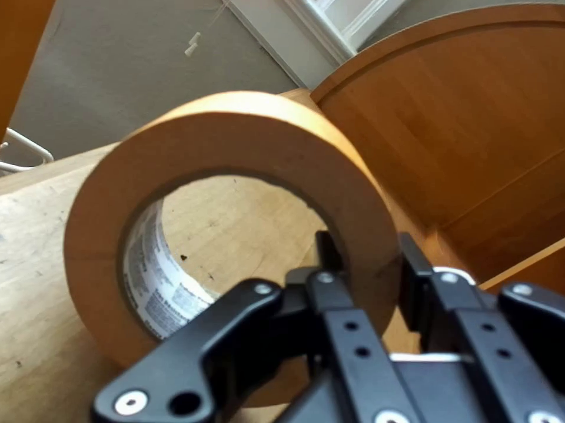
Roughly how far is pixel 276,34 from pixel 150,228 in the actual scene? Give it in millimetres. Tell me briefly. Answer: Best guess: 591 mm.
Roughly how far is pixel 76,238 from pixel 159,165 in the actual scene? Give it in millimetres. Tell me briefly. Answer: Best guess: 38 mm.
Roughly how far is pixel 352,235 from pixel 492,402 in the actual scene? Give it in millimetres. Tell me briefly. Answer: Best guess: 69 mm.
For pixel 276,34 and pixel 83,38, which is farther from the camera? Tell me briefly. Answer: Pixel 83,38 is more distant.
